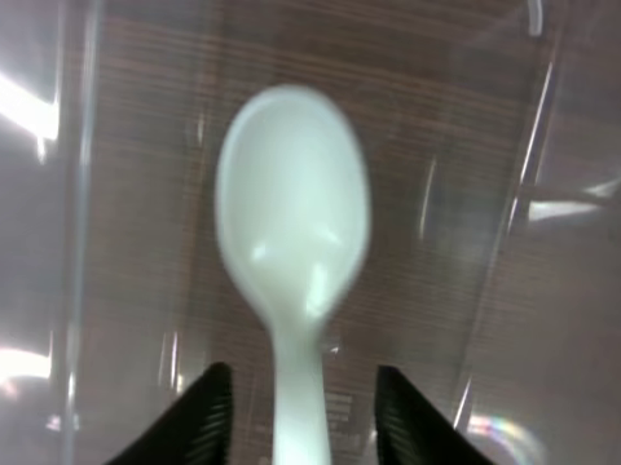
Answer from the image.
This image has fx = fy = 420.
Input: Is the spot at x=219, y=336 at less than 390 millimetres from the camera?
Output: yes
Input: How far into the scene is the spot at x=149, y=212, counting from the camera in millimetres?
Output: It's roughly 151 millimetres from the lens.
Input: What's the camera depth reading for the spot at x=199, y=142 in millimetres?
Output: 146 millimetres, roughly.
